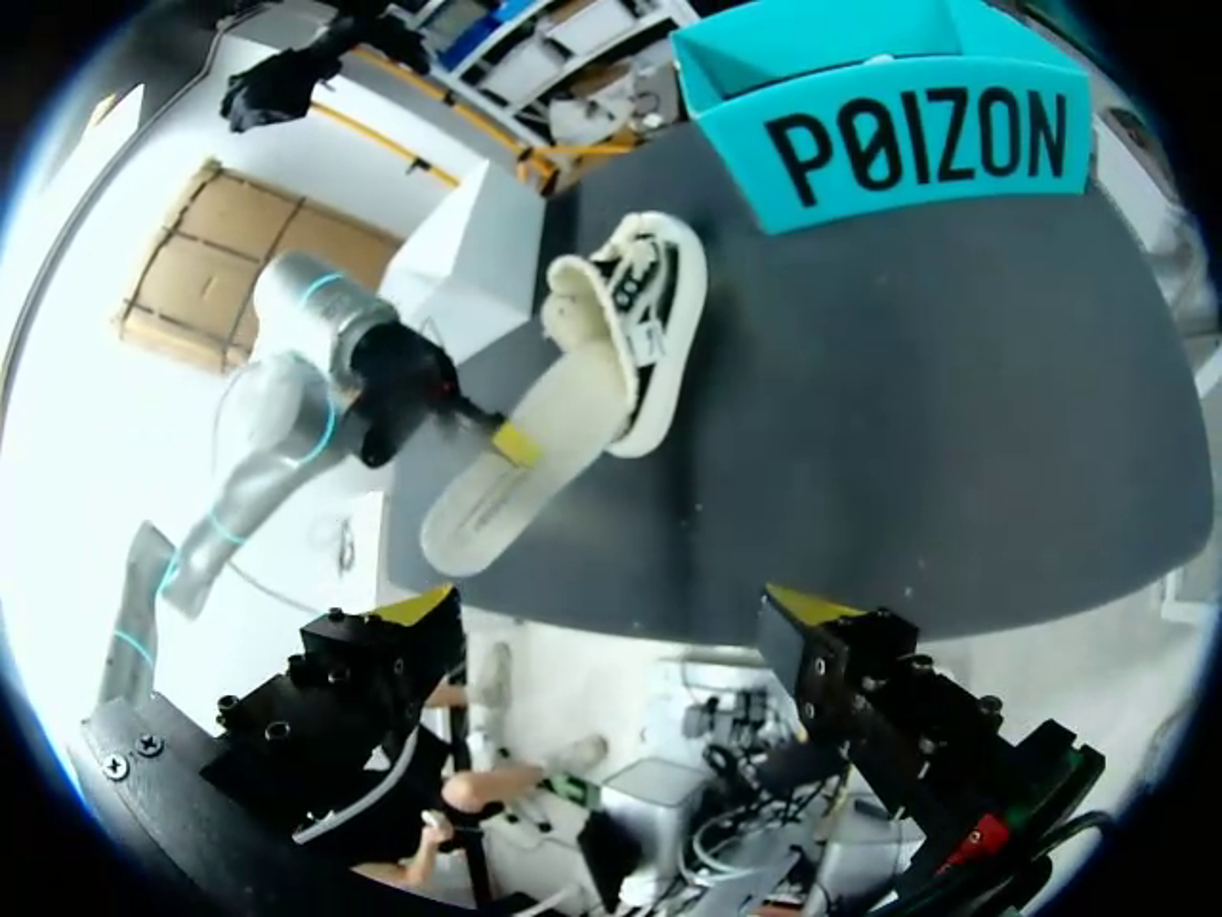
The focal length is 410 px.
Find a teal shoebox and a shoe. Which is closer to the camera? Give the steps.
Teal shoebox: pixel (833, 148), depth ≈ 21.7 cm
Shoe: pixel (634, 297), depth ≈ 32.1 cm
Depths: 21.7 < 32.1
Closer: teal shoebox
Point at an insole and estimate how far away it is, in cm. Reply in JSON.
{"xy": [575, 411], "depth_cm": 31.9}
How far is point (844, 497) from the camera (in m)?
0.26
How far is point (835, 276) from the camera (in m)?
0.29
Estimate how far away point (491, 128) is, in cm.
153.3
